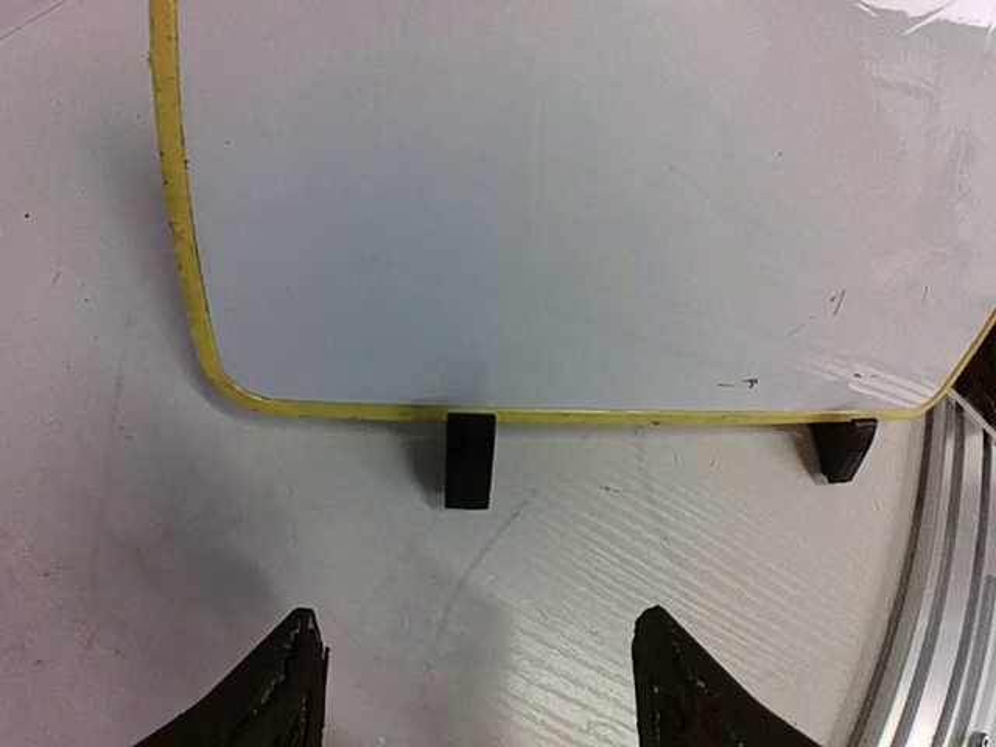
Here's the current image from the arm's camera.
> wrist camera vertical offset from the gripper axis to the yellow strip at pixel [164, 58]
109 mm up
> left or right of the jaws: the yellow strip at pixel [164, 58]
left
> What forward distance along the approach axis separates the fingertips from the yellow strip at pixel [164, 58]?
42 mm
